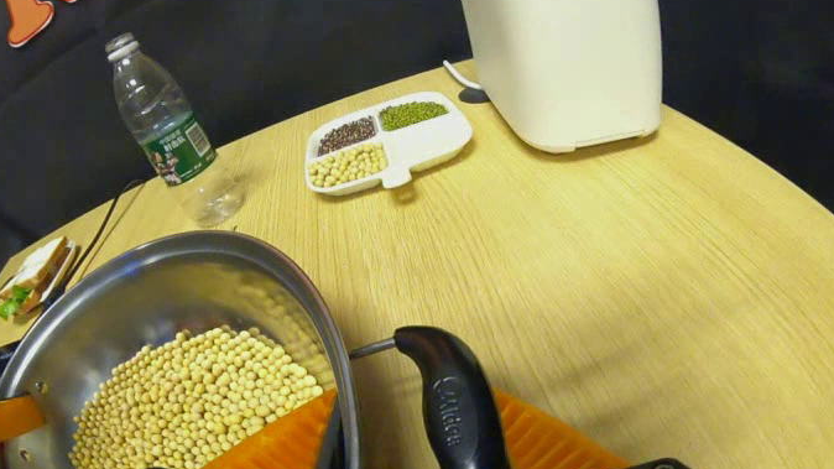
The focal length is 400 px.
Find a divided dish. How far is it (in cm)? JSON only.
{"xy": [390, 141], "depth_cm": 33.9}
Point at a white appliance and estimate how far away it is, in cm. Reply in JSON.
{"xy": [563, 48], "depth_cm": 21.4}
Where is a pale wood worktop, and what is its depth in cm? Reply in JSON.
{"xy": [662, 282], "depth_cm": 17.0}
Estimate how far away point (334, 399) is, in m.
0.12
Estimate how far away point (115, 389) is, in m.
0.19
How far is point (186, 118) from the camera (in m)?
0.30
